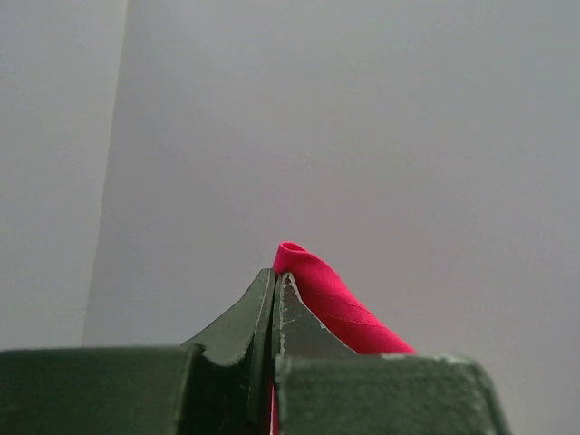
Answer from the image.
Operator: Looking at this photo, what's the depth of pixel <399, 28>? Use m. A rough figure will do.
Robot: ~0.61 meters
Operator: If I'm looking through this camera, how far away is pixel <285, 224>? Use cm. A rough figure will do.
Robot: ~67 centimeters
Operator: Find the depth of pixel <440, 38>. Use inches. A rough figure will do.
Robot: ~24 inches
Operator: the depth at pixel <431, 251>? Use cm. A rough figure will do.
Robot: ~70 centimeters
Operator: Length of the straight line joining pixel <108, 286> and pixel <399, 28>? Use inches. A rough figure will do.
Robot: ~28 inches
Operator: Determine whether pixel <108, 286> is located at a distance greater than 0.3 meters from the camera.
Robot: yep
